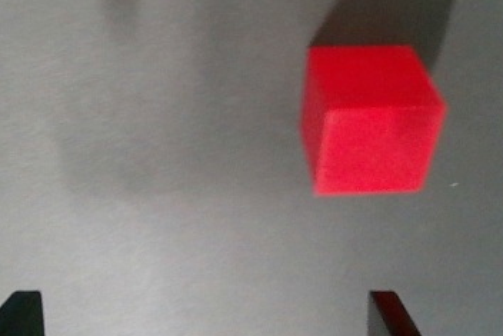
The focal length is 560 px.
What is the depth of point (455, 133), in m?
0.210
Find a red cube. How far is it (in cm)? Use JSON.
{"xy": [372, 117], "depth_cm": 15.8}
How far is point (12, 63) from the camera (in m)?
0.179
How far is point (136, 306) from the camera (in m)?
0.268
